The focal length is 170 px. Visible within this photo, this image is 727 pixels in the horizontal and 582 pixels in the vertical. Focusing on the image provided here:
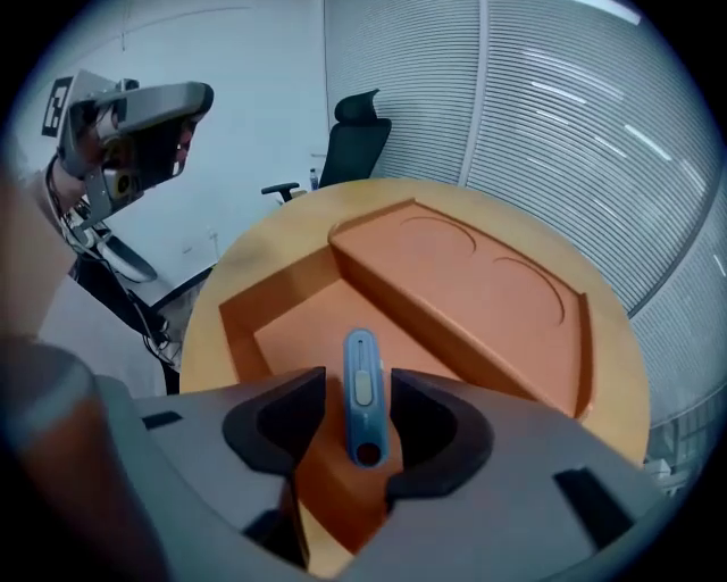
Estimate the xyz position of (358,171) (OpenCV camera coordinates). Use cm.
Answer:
(-1.9, -60.7, 80.3)

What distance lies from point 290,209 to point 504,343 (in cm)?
47.0

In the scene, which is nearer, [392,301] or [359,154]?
[392,301]

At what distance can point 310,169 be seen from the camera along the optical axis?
4.279ft

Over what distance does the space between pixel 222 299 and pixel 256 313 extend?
0.314ft

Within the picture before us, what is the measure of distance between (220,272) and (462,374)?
347mm

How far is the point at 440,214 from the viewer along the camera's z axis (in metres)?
0.202

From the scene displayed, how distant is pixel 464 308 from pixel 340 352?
0.109 metres

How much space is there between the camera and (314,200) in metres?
0.431

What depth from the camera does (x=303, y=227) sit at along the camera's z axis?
32.2 centimetres

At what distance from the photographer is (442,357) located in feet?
0.439

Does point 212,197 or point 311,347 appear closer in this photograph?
point 311,347

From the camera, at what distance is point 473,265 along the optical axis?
14.1cm

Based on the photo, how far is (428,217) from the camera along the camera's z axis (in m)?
0.198

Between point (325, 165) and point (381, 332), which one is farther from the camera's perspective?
point (325, 165)

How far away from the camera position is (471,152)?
59.3 centimetres

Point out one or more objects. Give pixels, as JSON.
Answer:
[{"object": "knife", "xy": [360, 387]}]

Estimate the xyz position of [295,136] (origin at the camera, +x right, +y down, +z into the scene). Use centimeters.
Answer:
(-57.5, -130.4, 115.9)
